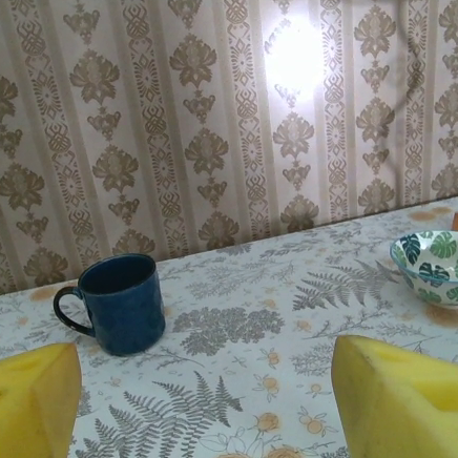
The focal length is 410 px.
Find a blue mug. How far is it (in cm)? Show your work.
Pixel: (121, 327)
Edges: (57, 317), (160, 298)
Size in pixels = sqrt((160 - 57)^2 + (317 - 298)^2) = 105 px
Physical size ≈ 12.0 cm
Distance from the camera = focal length * physical size / size in pixels = 410 * 12.0 / 105 = 46.9 cm
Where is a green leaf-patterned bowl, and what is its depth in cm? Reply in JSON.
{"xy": [454, 269], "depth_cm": 48.9}
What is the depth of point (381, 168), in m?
0.69
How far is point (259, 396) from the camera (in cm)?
37.7
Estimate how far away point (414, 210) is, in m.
0.69
